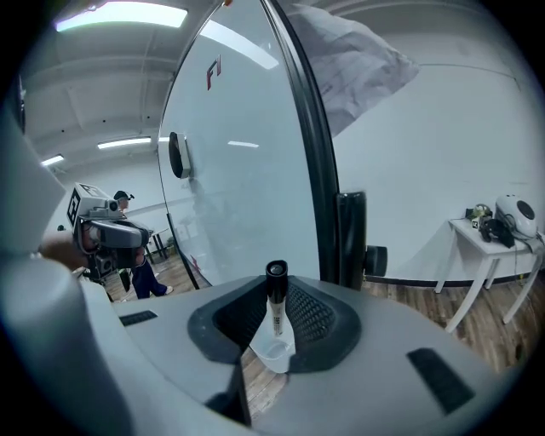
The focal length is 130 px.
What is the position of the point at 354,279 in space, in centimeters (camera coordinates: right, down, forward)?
(6.3, 5.1, 8.6)

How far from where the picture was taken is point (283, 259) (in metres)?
0.152

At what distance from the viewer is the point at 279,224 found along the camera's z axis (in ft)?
0.465

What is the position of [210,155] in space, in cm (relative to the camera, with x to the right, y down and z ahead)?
(-11.2, -10.6, 20.1)

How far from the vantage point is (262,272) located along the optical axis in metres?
0.191

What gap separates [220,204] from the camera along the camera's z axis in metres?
0.218

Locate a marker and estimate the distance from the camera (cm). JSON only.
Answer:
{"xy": [276, 294], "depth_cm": 10.0}

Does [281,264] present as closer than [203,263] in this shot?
Yes

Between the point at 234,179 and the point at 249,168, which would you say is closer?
the point at 249,168

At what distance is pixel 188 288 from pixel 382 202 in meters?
2.957

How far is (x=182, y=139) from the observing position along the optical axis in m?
0.255

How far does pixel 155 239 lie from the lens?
2.846m

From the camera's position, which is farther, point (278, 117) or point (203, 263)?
point (203, 263)

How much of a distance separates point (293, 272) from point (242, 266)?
0.118 metres

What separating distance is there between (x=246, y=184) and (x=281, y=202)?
0.057 meters

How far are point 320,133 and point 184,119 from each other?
1.269ft

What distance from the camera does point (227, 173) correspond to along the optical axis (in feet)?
0.589

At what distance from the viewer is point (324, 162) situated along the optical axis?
0.091 m

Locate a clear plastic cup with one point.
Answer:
(274, 352)
